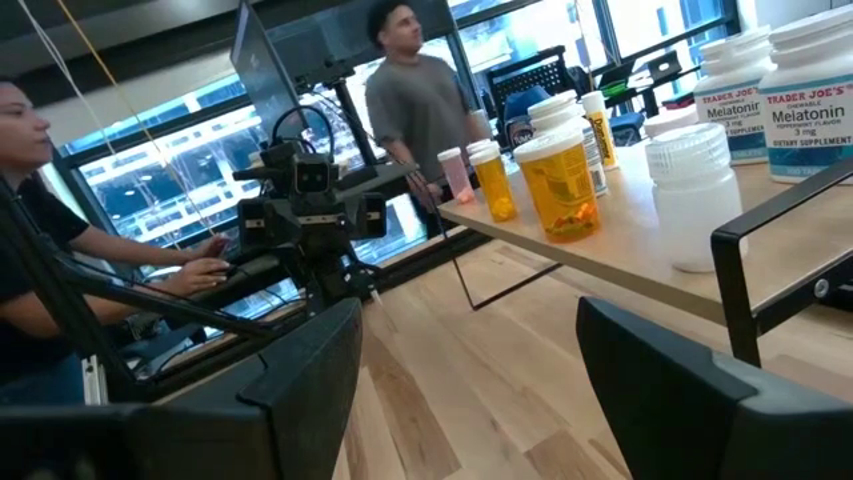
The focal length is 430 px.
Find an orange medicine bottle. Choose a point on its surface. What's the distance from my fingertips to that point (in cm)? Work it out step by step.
Where the fingertips would meet: at (477, 312), depth: about 10.9 cm
Orange medicine bottle: at (549, 158), depth: about 27.6 cm
Forward = object depth - fingertip depth = 27.6 - 10.9 = 16.7 cm
Right of the fingertips: about 6.3 cm
Down from the fingertips: about -7.1 cm
Distance = sqrt(forward^2 + right^2 + down^2) = sqrt(16.7^2 + 6.3^2 + (-7.1)^2) = 19.2 cm
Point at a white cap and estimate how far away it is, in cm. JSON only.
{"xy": [688, 152], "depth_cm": 18.1}
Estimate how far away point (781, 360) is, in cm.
32.5
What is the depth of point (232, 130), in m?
3.504
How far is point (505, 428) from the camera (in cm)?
36.0
